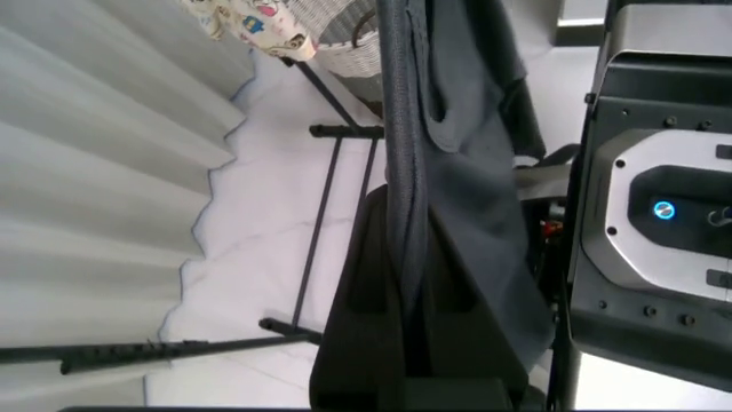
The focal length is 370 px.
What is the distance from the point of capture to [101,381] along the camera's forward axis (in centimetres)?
117.2

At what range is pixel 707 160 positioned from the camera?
0.296m

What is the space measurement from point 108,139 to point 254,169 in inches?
19.31

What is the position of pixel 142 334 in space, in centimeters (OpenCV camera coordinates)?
(-80.1, 45.4, 133.6)

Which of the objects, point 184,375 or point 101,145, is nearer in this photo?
point 101,145

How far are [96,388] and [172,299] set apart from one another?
34.2 centimetres

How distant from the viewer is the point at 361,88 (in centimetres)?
104.5

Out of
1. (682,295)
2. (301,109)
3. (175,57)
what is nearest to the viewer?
(682,295)

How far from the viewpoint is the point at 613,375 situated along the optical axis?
263 millimetres

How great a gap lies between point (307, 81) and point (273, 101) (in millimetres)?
160

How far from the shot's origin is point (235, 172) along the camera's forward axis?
4.863 feet

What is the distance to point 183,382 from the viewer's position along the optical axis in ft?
4.319

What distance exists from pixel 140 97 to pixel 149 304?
2.324 ft

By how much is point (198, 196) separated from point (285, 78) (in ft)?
1.918

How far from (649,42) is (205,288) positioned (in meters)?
1.436

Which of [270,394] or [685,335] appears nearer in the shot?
[685,335]

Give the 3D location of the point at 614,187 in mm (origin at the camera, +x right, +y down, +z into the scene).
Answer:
(211, -19, 308)

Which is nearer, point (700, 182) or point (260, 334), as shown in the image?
point (700, 182)

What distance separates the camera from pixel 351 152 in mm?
1306

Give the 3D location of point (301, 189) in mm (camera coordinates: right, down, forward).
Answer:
(-223, -73, 1348)

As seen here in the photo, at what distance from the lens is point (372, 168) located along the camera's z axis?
1.258 meters

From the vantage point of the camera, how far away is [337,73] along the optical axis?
981 mm

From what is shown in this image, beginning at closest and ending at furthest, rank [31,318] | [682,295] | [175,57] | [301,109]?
[682,295], [31,318], [175,57], [301,109]
